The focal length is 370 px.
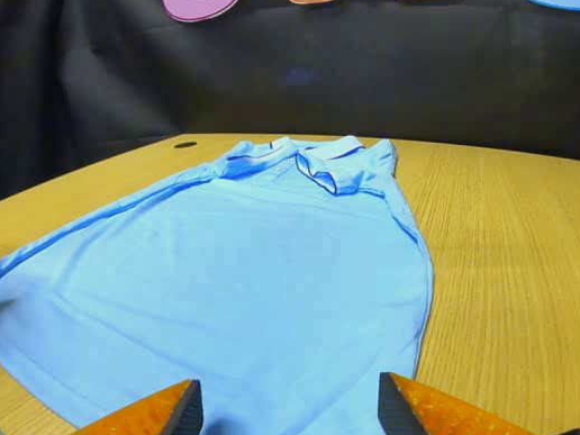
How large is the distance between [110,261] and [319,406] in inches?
10.09

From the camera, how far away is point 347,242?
12.61 inches

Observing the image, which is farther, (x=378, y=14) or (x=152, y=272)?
(x=378, y=14)

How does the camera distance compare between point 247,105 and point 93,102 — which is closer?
point 247,105

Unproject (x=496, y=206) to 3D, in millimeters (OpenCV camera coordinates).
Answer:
(235, -17, 362)

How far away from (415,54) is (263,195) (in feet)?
1.534

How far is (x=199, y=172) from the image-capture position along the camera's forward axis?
1.676 ft

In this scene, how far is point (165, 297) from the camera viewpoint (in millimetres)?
257

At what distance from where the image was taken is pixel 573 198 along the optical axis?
14.51 inches

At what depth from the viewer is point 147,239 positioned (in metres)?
0.356

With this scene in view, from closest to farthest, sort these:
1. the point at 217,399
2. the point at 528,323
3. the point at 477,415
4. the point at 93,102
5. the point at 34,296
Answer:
the point at 477,415 → the point at 217,399 → the point at 528,323 → the point at 34,296 → the point at 93,102

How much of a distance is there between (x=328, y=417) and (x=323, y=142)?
1.961 ft

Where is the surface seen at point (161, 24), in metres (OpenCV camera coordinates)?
(-0.337, -0.583, 0.777)

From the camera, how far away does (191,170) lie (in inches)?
20.00

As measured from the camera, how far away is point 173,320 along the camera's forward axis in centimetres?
23.0

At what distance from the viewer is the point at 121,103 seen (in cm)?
92.6

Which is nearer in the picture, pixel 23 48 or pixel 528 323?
pixel 528 323

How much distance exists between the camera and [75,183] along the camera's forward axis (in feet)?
1.920

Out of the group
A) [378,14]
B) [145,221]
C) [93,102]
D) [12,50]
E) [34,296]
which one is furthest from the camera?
[93,102]

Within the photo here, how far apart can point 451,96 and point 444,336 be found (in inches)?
23.88

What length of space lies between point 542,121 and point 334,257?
23.32 inches

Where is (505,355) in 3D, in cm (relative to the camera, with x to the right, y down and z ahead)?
(12.4, 8.8, 16.4)

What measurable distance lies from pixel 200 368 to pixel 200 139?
2.421 feet
